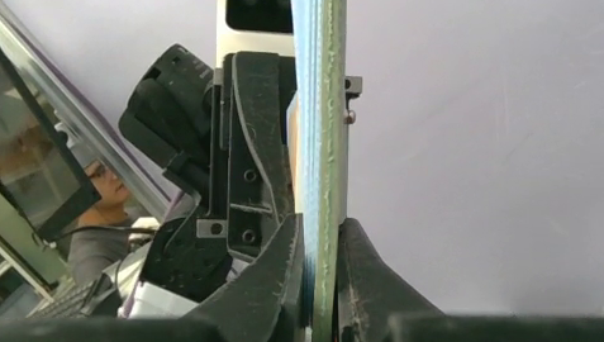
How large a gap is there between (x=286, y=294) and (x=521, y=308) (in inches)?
29.19

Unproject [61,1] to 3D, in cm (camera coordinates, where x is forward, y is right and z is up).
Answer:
(68.8, -29.7, 21.0)

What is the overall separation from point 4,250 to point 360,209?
3.931 m

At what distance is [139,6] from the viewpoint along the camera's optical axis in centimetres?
66.9

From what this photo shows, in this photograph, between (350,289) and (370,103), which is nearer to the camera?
(350,289)

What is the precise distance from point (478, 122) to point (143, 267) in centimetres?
43.8

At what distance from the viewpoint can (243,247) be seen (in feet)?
0.867

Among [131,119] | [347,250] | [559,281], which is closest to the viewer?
[347,250]

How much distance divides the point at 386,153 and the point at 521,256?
0.228m

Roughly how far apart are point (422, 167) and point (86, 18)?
0.459 m

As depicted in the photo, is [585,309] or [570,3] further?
[585,309]

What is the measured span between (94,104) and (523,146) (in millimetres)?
554

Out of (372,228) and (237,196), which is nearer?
(237,196)

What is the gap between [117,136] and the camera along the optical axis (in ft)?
2.448

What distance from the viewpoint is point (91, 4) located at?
68.0 cm

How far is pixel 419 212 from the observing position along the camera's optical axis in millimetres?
717

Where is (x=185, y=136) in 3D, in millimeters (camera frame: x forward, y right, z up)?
(350, -73, 22)

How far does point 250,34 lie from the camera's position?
29.2 centimetres

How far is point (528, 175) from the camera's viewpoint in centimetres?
66.5

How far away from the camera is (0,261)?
3987 mm

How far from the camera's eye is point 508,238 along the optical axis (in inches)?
27.81

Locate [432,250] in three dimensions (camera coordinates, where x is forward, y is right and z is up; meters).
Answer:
(0.737, 0.178, -0.107)

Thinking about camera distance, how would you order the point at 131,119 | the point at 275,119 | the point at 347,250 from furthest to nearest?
the point at 131,119
the point at 275,119
the point at 347,250
